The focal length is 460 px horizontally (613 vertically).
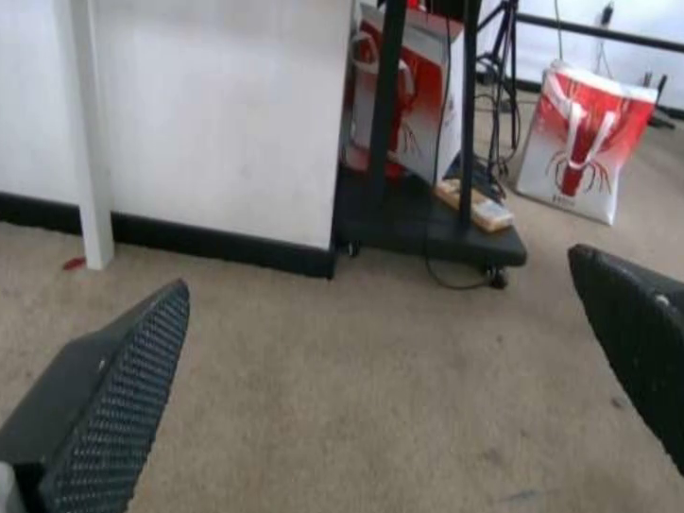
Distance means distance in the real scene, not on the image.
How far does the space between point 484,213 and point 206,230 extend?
23.32 inches

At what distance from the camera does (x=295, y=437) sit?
629 millimetres

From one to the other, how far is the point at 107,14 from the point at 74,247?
336 millimetres

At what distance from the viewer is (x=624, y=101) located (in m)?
1.259

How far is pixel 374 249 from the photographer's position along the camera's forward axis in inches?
40.89

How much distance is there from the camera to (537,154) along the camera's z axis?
1375mm

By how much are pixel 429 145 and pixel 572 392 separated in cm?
47.6

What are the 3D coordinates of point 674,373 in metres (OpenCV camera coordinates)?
(0.061, 0.016, 0.085)

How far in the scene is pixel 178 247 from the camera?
0.908 meters

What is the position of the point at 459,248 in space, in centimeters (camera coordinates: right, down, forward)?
(24.6, -1.0, 96.1)

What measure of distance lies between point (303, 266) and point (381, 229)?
17.0 centimetres

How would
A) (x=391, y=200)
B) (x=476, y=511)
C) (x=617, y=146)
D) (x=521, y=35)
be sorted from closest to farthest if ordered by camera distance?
1. (x=476, y=511)
2. (x=391, y=200)
3. (x=617, y=146)
4. (x=521, y=35)

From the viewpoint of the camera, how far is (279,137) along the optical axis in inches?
32.74

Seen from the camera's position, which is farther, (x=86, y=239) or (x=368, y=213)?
(x=368, y=213)

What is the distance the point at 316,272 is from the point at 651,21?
272.1 cm

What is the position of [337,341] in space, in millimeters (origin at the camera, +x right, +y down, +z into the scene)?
(-6, 110, 792)

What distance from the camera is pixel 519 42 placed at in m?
2.707

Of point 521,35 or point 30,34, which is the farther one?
point 521,35

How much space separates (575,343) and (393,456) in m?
0.471

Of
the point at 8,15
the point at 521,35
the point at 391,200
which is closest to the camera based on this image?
the point at 8,15

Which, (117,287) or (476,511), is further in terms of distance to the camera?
(117,287)

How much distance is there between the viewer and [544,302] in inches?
38.72

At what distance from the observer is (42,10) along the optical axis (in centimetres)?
76.4
